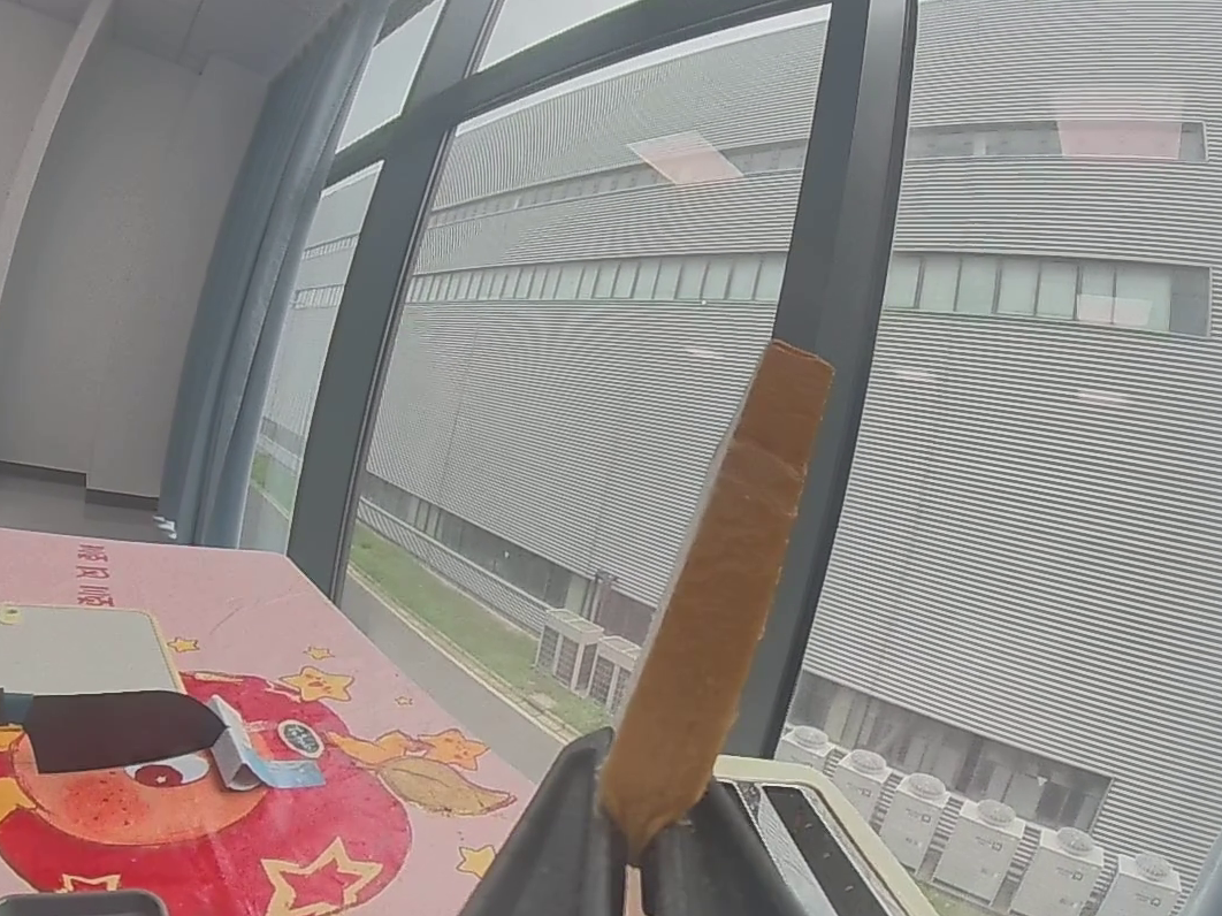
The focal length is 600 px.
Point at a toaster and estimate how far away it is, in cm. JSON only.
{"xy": [855, 892], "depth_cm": 22.5}
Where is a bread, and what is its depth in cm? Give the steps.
Position in the image: (717, 595)
Endpoints: (670, 588), (766, 623)
Apparent size = √((766 − 670)² + (623 − 588)²) = 102 px
Physical size ≈ 1.3 cm
Depth = focal length × physical size / apparent size = 600 × 1.3 / 102 = 7.6 cm
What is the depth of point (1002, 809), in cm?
52.5
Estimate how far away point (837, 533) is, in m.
0.741
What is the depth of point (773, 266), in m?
0.868
